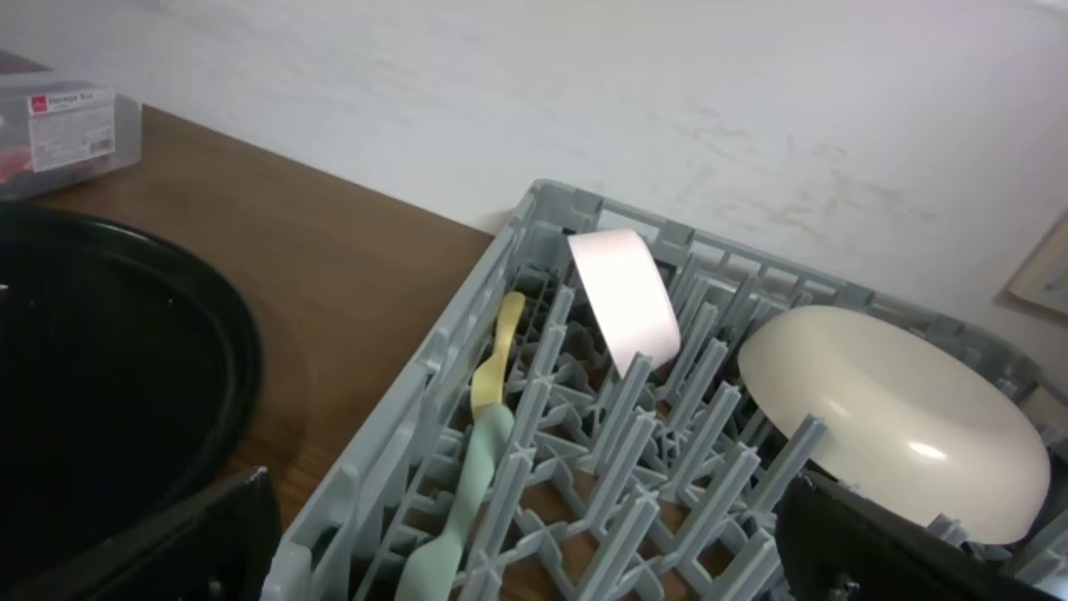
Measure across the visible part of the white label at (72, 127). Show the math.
True size ~ 6.0 cm
Edge pixels: (69, 91), (75, 163)
Apparent size = sqrt((75 - 69)**2 + (163 - 91)**2) = 72 px
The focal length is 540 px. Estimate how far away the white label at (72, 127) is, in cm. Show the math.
Distance = focal length * true size / apparent size = 540 * 6.0 / 72 = 45.0 cm
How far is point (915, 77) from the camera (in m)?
0.484
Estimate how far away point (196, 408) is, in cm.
30.6
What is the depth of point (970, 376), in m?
0.384
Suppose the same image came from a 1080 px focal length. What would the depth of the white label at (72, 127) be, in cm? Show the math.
Distance = focal length * true size / apparent size = 1080 * 6.0 / 72 = 90.0 cm
